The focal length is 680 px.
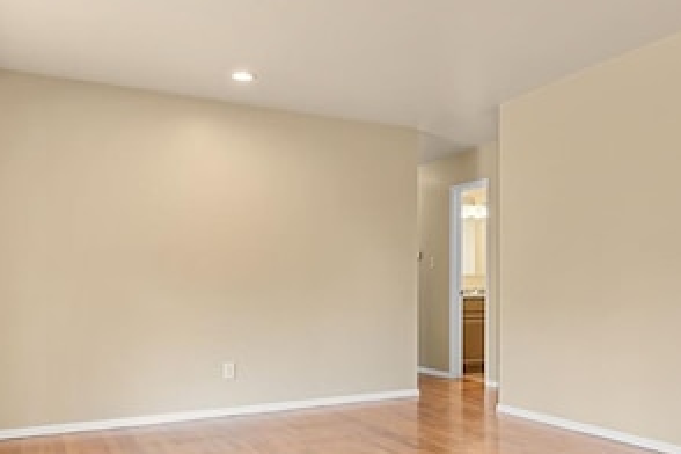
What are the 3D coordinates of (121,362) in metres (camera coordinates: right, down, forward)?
(-1.55, 1.01, 5.24)

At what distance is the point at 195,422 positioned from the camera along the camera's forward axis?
528cm

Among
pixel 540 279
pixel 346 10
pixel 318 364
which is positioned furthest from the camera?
pixel 318 364

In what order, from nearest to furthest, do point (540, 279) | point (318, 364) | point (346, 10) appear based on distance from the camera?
1. point (346, 10)
2. point (540, 279)
3. point (318, 364)

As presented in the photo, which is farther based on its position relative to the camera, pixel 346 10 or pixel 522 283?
pixel 522 283

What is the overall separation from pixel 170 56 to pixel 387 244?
8.26 feet

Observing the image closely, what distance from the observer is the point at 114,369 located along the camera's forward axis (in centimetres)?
522

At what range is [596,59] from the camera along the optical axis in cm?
434

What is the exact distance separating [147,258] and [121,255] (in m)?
0.17

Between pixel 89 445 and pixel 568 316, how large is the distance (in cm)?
330

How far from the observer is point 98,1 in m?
3.81

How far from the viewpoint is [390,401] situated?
5900 mm

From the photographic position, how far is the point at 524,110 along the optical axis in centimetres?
518

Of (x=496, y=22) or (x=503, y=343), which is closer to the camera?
(x=496, y=22)

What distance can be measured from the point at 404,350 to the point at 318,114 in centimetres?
224

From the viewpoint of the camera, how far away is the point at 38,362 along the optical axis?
16.5ft

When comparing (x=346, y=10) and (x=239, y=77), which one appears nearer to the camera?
(x=346, y=10)

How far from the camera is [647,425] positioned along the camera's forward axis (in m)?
3.83

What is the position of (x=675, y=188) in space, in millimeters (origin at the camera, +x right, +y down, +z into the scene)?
(1990, -230, 3808)

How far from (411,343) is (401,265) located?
74 cm

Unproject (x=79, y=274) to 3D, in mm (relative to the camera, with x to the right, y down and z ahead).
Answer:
(-1792, 361, 5196)

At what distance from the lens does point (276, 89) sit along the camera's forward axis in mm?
5318

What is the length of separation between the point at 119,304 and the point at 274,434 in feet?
4.95
